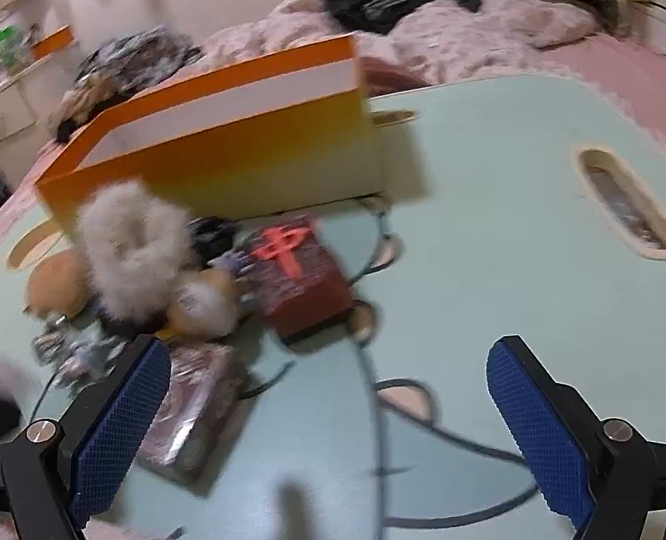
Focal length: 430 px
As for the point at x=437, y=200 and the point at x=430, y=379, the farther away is the point at x=437, y=200.
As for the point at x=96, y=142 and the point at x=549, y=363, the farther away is the point at x=96, y=142.
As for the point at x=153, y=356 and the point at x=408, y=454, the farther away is the point at x=408, y=454.
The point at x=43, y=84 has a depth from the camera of 1.17 m.
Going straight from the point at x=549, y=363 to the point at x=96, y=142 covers 0.36 m.
